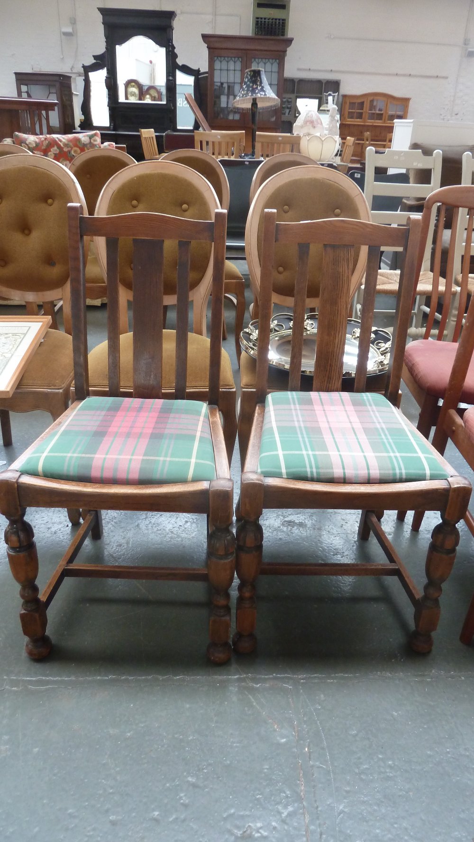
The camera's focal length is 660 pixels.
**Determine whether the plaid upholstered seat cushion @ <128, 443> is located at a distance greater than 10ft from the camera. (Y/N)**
N

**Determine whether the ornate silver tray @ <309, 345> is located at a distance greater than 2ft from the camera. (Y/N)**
Y

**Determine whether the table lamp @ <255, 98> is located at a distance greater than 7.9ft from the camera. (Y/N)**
Y

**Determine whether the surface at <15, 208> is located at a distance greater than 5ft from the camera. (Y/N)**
Y

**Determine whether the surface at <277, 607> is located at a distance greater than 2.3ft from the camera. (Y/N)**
Y

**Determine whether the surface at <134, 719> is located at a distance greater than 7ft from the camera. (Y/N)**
N

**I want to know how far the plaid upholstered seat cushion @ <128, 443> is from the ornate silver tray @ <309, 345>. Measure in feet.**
2.2ft

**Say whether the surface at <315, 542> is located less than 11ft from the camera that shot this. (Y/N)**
Y

